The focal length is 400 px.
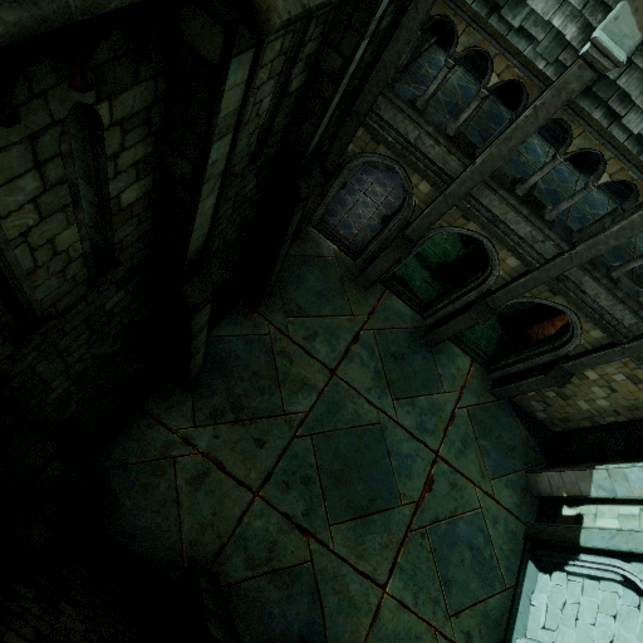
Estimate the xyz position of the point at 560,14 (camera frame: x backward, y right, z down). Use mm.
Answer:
(-6944, 4412, -5657)

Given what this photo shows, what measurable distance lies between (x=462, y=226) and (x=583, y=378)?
20.7 feet

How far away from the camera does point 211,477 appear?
10345mm

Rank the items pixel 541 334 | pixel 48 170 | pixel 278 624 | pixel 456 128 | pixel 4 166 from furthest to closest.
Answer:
pixel 541 334 → pixel 278 624 → pixel 456 128 → pixel 48 170 → pixel 4 166

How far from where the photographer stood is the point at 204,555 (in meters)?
9.72

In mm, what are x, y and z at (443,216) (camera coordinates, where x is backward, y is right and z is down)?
(-10974, 3438, -2946)

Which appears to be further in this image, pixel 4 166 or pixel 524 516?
pixel 524 516

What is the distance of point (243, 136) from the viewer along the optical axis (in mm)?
5583

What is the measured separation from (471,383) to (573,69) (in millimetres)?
10285

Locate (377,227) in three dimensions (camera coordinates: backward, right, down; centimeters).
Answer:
(-1587, 227, -378)

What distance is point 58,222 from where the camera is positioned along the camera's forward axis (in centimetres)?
355

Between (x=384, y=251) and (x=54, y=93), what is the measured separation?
1047 cm

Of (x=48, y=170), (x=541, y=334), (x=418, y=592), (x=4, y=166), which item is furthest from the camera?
(x=541, y=334)

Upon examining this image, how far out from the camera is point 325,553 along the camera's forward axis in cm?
1073

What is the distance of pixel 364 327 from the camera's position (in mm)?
13710

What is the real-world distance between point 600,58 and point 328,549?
39.8 feet

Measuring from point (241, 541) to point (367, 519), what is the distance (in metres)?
3.47

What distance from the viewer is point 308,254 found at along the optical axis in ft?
45.6

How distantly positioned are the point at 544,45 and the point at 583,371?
922 centimetres

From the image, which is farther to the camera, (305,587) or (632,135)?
(305,587)

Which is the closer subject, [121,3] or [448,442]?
[121,3]

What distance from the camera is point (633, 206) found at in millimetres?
8421

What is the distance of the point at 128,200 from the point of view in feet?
14.0
